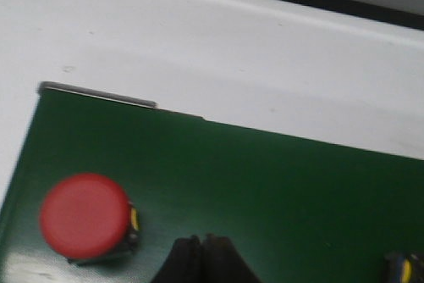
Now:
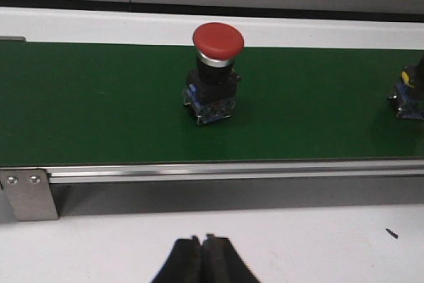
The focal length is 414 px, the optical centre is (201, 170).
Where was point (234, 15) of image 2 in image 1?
out of view
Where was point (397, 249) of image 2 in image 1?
out of view
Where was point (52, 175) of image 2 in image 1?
out of view
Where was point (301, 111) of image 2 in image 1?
out of view
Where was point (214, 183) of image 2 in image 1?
out of view
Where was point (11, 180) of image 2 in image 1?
out of view
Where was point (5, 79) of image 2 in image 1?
[122, 179]
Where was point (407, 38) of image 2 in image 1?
out of view
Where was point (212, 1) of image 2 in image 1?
[405, 5]
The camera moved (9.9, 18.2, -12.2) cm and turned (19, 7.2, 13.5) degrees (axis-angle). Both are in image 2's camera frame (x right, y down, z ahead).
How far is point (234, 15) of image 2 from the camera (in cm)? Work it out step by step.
Same point in image 1: out of view, so can't triangulate
Depth by eye ≈ 58.7 cm
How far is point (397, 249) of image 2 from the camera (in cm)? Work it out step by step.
Same point in image 1: out of view, so can't triangulate
Depth by eye ≈ 37.7 cm
